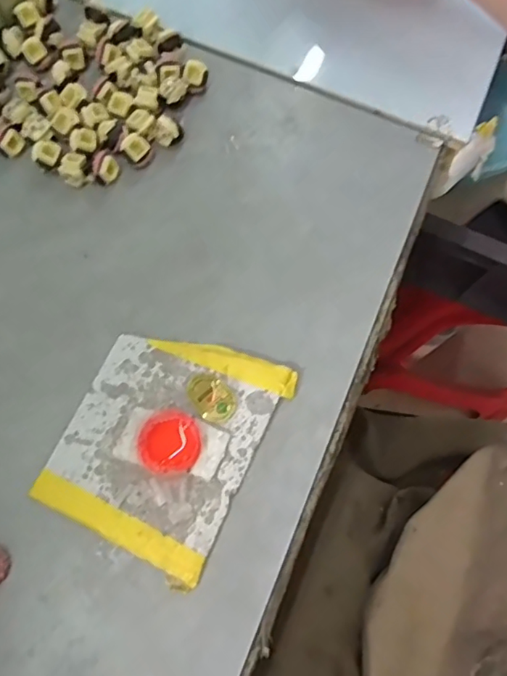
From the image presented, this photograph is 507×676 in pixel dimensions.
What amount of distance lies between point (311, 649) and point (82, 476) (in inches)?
7.38

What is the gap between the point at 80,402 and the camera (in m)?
0.271

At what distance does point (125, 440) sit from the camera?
10.37 inches

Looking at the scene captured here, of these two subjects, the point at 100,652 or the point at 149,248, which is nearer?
the point at 100,652

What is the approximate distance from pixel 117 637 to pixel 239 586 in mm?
61

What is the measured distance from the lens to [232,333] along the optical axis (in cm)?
28.7

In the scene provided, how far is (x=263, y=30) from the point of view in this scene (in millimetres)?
363

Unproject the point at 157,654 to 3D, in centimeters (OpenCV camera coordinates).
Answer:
(-4.4, 14.4, 23.8)

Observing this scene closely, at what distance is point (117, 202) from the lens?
307 mm

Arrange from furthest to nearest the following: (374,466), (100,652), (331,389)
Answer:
(374,466) > (331,389) > (100,652)

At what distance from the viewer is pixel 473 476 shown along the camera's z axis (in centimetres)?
32.4

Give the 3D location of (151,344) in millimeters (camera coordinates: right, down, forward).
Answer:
(-53, 3, 281)

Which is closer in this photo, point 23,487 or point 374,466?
point 23,487

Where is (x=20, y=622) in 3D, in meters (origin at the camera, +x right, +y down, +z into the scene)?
(-0.106, 0.129, 0.236)

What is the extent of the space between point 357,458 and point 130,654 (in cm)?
25.3

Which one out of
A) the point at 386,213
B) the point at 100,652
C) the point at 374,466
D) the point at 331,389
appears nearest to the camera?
the point at 100,652

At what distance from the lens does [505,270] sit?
54.9cm

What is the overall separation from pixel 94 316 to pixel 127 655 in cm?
16.5

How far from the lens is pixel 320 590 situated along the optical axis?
0.338 meters

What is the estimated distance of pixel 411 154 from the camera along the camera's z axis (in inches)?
12.99

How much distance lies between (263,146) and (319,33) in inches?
3.86

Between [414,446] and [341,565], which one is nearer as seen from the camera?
[341,565]

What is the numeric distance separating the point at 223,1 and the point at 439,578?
0.379m
